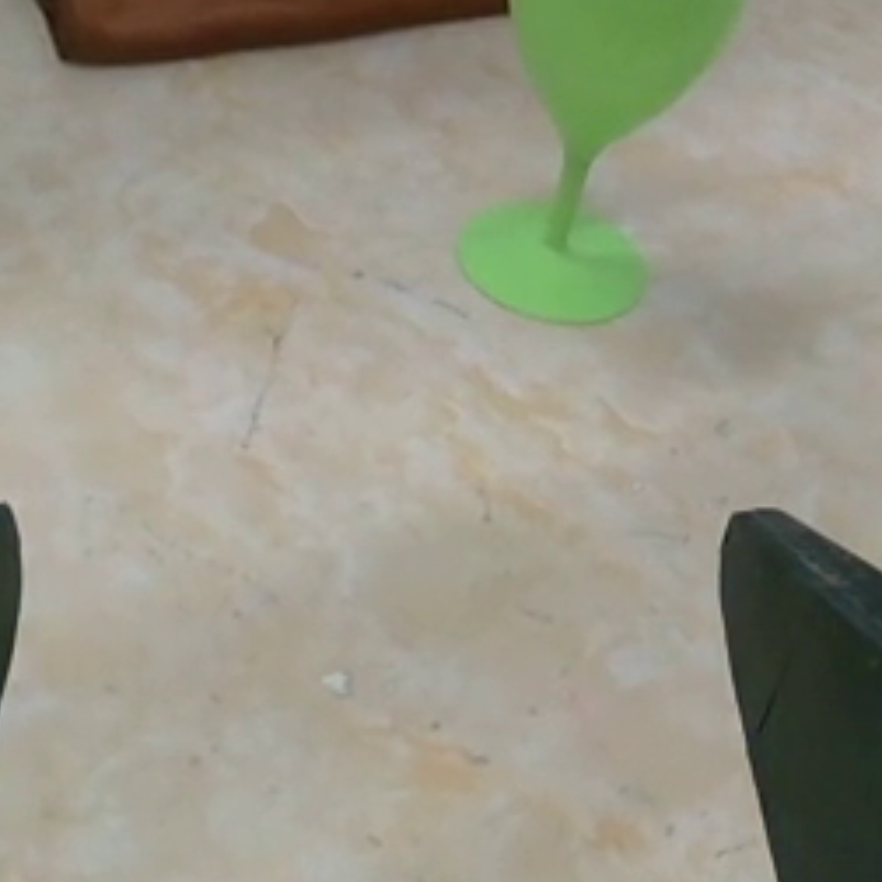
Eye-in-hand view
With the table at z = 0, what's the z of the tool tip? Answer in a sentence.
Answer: The tool tip's height over the table is 21 cm.
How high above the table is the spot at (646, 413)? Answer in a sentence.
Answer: Relative to the table, the height of the spot at (646, 413) is 0 cm.
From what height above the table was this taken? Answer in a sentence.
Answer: The camera is 32 cm above the table.
